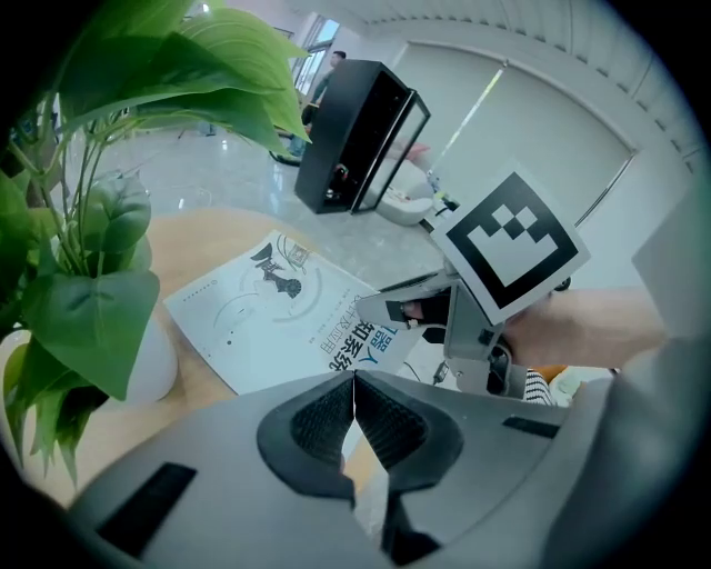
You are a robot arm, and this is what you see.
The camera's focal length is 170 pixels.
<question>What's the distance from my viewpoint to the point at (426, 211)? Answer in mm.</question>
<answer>Somewhere near 1725 millimeters.</answer>
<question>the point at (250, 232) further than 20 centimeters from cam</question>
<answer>yes</answer>
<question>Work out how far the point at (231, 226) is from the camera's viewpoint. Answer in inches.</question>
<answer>The point at (231, 226) sits about 10.1 inches away.</answer>
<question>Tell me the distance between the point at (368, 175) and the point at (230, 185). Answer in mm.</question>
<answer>About 1085 millimeters.</answer>
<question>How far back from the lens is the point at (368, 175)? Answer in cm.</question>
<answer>Looks like 117.1 centimeters.</answer>
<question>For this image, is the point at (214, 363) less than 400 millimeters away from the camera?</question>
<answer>yes</answer>
